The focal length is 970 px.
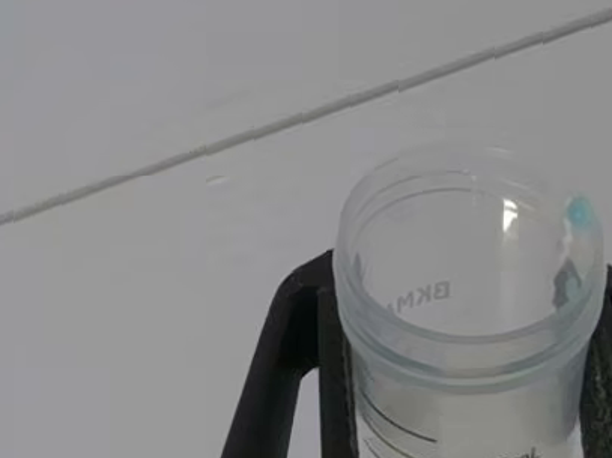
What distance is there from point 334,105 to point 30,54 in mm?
165

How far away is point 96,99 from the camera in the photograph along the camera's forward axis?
1.572 feet

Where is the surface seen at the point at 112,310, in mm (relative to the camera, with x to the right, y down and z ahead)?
(-84, 37, 434)

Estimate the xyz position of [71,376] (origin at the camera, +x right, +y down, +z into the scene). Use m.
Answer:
(-0.101, 0.065, 0.427)

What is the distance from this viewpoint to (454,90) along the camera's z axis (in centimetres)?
42.0

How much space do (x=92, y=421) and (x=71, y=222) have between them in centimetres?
9.6

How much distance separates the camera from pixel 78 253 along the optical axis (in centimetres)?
45.0

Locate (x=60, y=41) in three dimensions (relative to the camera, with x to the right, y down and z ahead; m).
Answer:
(-0.119, -0.091, 0.500)

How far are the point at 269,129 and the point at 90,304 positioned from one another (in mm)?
111

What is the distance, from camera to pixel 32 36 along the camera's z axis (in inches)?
19.94

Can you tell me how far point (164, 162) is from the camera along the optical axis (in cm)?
45.4

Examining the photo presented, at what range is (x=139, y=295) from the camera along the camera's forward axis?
43.2cm

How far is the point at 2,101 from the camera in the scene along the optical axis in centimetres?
49.8

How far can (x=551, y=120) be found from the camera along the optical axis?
399mm

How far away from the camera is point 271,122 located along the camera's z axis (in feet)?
1.45

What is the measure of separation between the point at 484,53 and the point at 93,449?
0.778 feet
